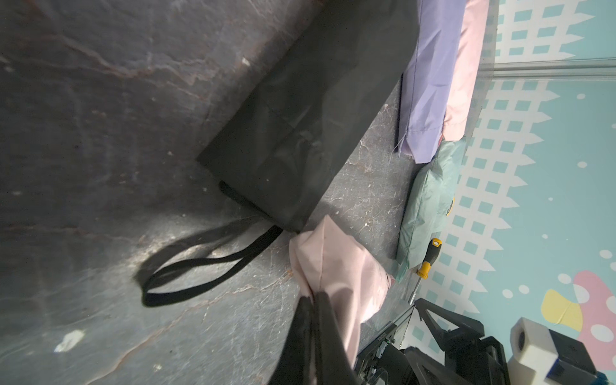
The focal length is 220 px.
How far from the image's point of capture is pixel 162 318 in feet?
0.368

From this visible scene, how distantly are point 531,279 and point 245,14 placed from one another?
82.0 centimetres

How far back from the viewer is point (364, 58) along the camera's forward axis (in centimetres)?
11.0

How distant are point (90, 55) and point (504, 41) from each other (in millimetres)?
866

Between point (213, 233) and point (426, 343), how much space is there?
2.705 ft

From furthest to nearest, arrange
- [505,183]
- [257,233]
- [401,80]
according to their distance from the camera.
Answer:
[505,183]
[401,80]
[257,233]

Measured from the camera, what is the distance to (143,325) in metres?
0.106

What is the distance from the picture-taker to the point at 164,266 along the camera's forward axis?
0.105 meters

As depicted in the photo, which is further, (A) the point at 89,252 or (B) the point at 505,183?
(B) the point at 505,183

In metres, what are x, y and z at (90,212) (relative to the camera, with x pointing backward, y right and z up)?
(-0.081, -0.080, -0.007)

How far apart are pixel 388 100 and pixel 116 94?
0.696 feet

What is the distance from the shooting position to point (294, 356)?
6.6cm

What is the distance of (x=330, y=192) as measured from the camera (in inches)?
7.32

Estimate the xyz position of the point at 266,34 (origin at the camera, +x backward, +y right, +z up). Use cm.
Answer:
(-10.8, -2.1, 7.6)

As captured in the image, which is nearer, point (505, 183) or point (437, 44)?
point (437, 44)

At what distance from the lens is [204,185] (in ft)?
0.353

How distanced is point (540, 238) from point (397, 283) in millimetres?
436

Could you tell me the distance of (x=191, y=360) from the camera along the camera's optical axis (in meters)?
0.132

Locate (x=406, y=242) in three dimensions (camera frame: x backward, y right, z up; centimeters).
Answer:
(-36.0, 16.5, -7.7)

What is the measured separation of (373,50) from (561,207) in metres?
0.760

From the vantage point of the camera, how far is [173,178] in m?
0.097

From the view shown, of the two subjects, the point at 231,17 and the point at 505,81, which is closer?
the point at 231,17

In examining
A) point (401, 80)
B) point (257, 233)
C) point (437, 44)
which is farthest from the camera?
point (401, 80)
